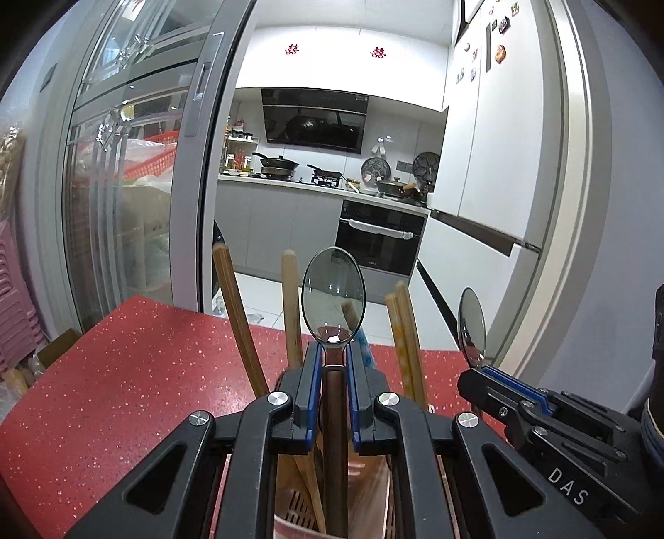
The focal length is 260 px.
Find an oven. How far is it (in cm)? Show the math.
Pixel: (381, 236)
Opposite edges: (371, 269), (385, 207)
Span in pixels = √((385 - 371)² + (269 - 207)²) = 64 px
Physical span ≈ 46.0 cm
Depth = focal length × physical span / span in pixels = 260 × 46.0 / 64 = 186.9 cm
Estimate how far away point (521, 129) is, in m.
0.398
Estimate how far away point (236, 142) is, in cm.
199.9
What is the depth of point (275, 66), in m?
1.491
